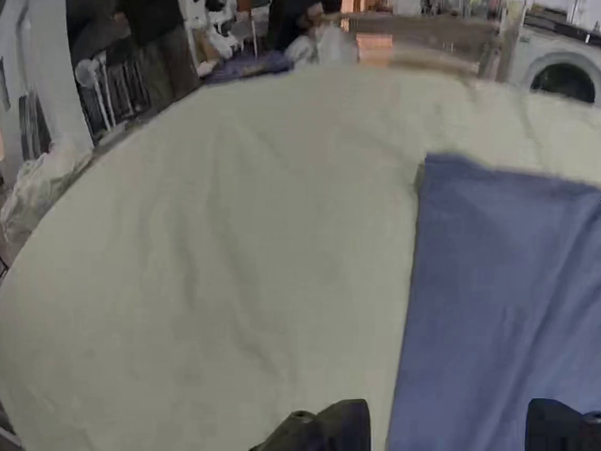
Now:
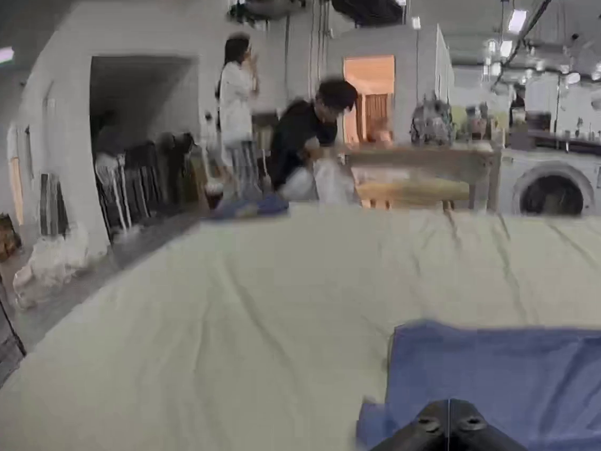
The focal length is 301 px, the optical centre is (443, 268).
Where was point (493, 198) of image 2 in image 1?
[505, 75]
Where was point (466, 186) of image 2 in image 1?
[476, 65]
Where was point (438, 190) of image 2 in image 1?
[446, 65]
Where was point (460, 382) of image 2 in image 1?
[488, 210]
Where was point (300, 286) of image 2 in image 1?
[317, 123]
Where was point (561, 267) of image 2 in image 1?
[578, 136]
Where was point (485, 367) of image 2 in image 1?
[511, 200]
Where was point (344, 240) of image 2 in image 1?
[359, 88]
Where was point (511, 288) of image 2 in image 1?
[532, 143]
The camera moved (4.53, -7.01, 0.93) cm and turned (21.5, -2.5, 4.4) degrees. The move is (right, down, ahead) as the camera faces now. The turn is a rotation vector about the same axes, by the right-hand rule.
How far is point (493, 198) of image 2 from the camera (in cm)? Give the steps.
Match in image 1: (505, 75)
Lens distortion: too large to triangulate
Depth ≈ 155.1 cm
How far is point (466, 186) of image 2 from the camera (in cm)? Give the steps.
Match in image 1: (476, 65)
Lens distortion: too large to triangulate
Depth ≈ 169.1 cm
